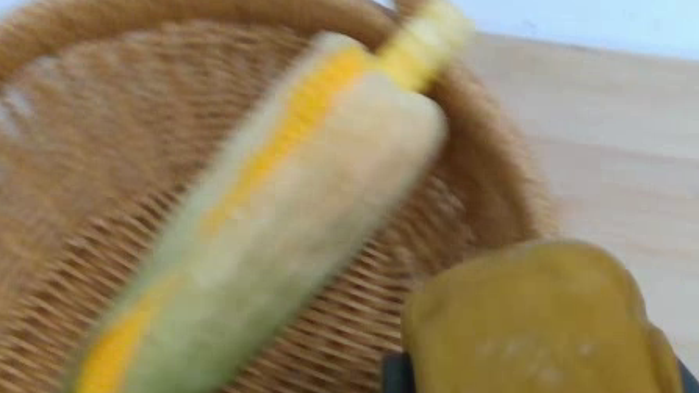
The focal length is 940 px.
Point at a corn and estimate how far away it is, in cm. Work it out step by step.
Location: (266, 248)
Endpoints: (197, 183), (318, 289)
Size in the image = sqrt((318 - 197)^2 + (289 - 183)^2) = 161 px
True size: about 5.2 cm
Distance = focal length * true size / size in the image = 940 * 5.2 / 161 = 30.4 cm
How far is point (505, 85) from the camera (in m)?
0.39
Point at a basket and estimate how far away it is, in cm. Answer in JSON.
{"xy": [0, 199], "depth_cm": 37.3}
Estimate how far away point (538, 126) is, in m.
0.38
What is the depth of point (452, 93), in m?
0.31
